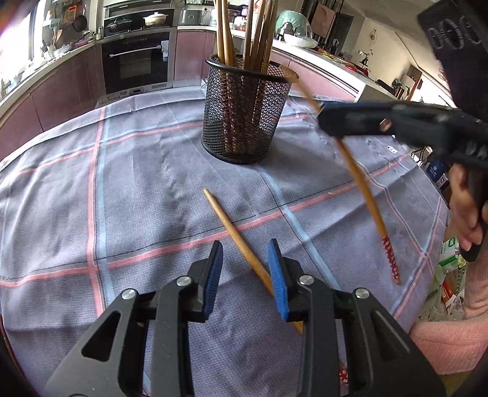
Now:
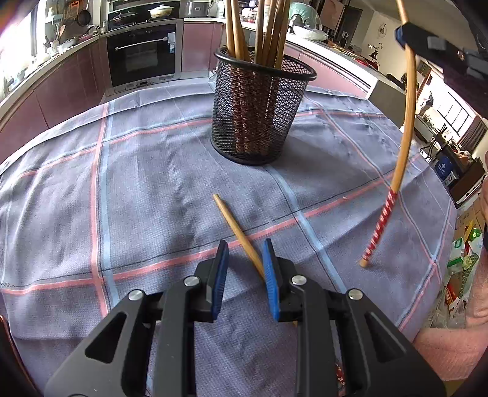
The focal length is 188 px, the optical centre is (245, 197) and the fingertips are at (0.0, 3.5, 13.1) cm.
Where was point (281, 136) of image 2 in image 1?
[267, 136]
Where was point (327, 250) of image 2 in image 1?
[313, 241]
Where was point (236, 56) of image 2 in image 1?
[225, 62]
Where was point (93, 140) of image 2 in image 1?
[91, 141]
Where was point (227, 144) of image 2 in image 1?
[217, 145]
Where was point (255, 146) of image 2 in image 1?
[243, 145]
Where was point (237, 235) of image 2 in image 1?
[226, 226]
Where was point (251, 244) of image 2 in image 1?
[239, 234]
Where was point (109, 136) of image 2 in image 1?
[106, 137]
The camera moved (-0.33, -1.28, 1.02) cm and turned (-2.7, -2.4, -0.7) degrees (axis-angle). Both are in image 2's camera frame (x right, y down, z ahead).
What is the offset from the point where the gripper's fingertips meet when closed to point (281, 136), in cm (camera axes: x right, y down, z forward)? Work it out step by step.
In image 1: (267, 136)
Lens distortion: too large to triangulate
Depth by eye ≈ 17.0 cm
Right of the camera ≈ 3.4 cm
Down from the camera ≈ -5.8 cm
From the fingertips = (right, down, depth) - fingertips = (3.4, -5.8, 17.0) - (0.0, 3.5, 13.1) = (3.4, -9.3, 3.9) cm
Between the fingers? no
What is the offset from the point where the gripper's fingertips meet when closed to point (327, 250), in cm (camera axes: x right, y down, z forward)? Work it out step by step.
In image 1: (313, 241)
Lens distortion: too large to triangulate
Depth by eye ≈ 14.5 cm
Right of the camera ≈ 7.0 cm
Down from the camera ≈ 4.6 cm
From the fingertips = (right, down, depth) - fingertips = (7.0, 4.6, 14.5) - (0.0, 3.5, 13.1) = (7.0, 1.1, 1.4) cm
Between the fingers? no
